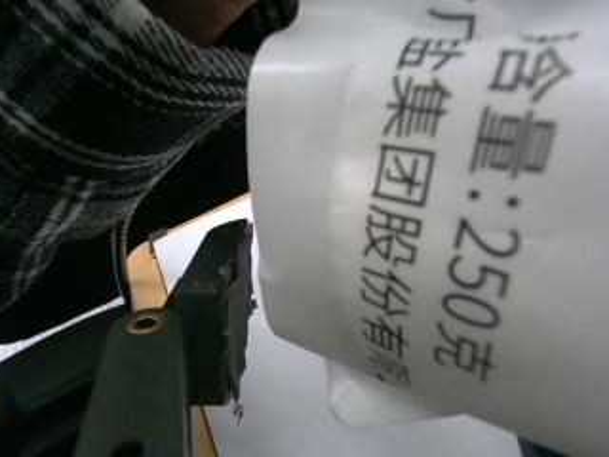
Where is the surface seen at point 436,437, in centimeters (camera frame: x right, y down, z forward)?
(5.7, 9.1, 18.0)

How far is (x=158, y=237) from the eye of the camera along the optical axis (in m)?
0.420

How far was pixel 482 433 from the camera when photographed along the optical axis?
179 millimetres

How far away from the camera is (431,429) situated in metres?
0.186

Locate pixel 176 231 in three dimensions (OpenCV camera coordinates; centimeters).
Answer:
(-12.7, 0.3, 40.6)

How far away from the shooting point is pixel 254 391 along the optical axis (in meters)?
0.229

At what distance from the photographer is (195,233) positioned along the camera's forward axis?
1.284 ft

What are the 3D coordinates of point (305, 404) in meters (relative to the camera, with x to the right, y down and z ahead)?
(0.000, 0.090, 0.212)

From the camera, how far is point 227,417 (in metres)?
0.223

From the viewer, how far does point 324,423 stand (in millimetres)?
201

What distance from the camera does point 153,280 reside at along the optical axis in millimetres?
385

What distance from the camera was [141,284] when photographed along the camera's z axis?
39.0cm
